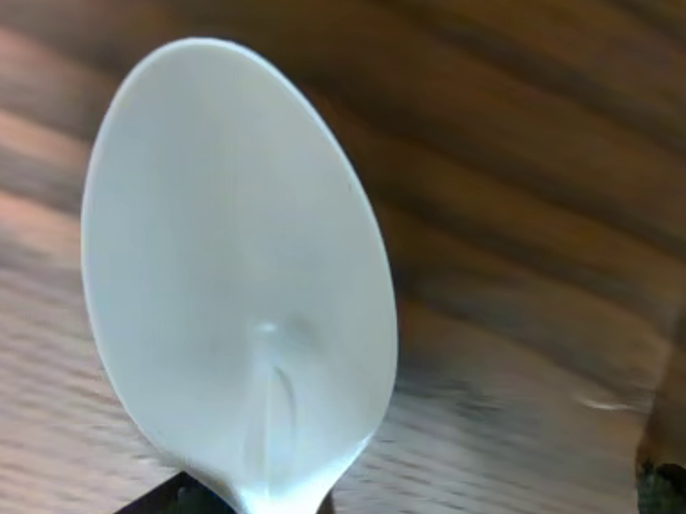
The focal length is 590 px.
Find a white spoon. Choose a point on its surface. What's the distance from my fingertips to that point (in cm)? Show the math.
Where the fingertips would meet: pixel (424, 495), depth: about 9.5 cm
White spoon: pixel (239, 290), depth: about 8.0 cm
Ahead = object depth - fingertip depth = 8.0 - 9.5 = -1.5 cm
Right of the fingertips: about -2.5 cm
Down from the fingertips: about -3.4 cm
Distance = sqrt(ahead^2 + right^2 + down^2) = sqrt((-1.5)^2 + (-2.5)^2 + (-3.4)^2) = 4.5 cm
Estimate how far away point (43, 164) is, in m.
0.077
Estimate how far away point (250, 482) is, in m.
0.093
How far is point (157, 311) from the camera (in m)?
0.082
